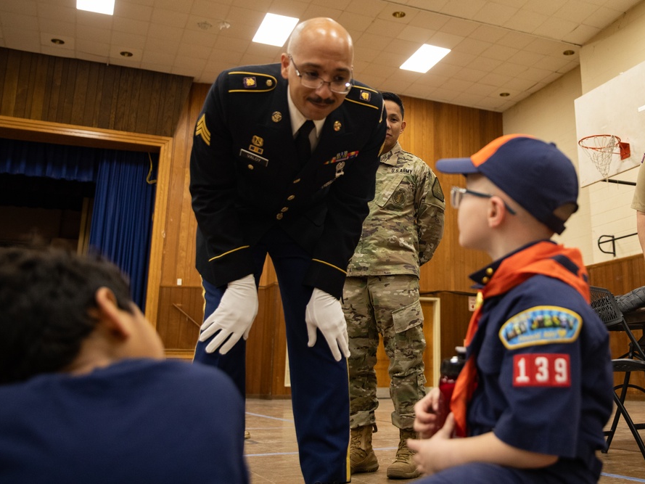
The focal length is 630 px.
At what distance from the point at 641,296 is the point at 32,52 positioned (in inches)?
291

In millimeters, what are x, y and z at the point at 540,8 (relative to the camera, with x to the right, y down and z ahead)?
(2353, -2517, 6794)

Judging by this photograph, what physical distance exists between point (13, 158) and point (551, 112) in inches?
275

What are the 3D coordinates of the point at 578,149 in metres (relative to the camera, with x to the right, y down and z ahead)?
(2.77, -1.00, 6.80)

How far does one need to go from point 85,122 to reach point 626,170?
615 cm

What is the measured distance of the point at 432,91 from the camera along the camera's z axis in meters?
8.85

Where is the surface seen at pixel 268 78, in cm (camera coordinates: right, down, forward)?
(-15, -45, 174)

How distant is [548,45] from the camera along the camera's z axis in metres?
7.52

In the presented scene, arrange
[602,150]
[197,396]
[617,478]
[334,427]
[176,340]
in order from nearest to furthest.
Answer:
[197,396] → [334,427] → [617,478] → [602,150] → [176,340]

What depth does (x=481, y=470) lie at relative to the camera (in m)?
0.90

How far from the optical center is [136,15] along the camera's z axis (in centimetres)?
699

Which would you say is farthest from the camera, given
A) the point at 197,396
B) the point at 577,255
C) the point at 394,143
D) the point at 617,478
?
the point at 394,143

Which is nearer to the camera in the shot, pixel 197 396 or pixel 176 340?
pixel 197 396

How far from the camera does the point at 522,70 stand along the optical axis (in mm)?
8138

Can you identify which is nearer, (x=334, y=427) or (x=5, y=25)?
(x=334, y=427)

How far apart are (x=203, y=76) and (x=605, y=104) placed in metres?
4.88

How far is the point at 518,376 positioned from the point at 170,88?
7.95 metres

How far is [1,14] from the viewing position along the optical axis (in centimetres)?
696

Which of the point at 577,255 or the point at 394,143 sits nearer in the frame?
the point at 577,255

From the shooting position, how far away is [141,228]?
8.41 m

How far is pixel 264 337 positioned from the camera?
24.5ft

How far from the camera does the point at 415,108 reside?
29.7 feet

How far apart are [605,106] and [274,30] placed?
3.69 meters
